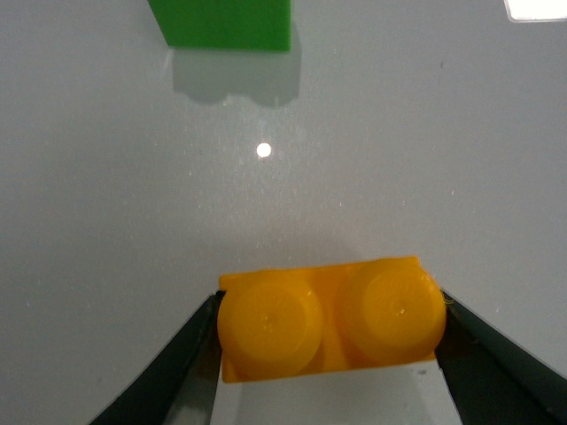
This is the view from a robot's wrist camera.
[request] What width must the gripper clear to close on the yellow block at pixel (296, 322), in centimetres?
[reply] 2.7cm.
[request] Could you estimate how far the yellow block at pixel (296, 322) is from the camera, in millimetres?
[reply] 83mm.
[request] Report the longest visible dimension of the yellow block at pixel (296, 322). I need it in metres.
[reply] 0.056m.
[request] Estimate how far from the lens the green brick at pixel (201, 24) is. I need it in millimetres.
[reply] 163mm.
